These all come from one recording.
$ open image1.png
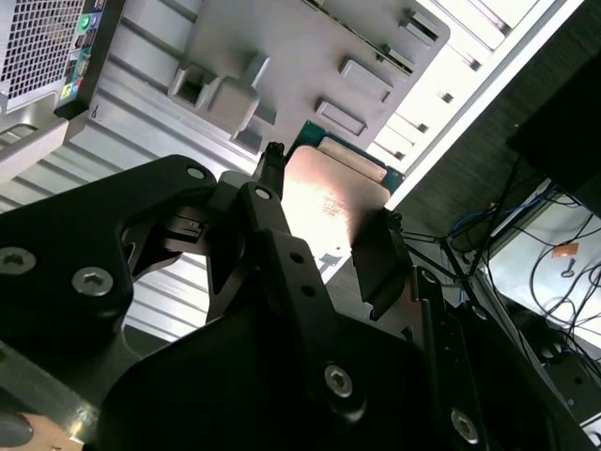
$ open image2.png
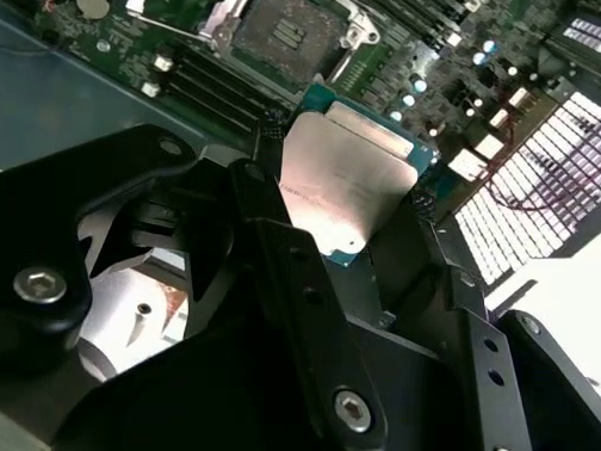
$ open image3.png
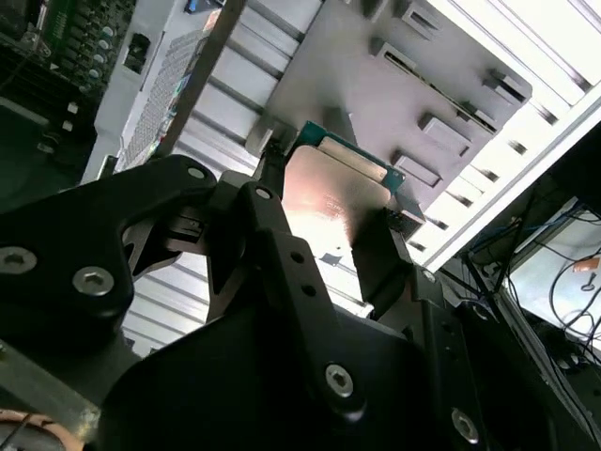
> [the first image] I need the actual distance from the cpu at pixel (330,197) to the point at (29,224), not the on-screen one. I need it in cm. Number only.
9.9
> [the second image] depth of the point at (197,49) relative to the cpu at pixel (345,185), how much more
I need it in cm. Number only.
16.3
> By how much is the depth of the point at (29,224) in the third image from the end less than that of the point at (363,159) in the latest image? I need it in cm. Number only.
7.1
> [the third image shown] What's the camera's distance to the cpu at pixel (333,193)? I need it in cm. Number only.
14.2
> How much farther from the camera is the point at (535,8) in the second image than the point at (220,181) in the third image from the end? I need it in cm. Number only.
18.0
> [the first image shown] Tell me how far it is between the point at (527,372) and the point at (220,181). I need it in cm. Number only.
9.8
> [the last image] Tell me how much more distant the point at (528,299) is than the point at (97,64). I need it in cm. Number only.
115.6
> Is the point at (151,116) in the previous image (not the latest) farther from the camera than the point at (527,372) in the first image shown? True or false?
true
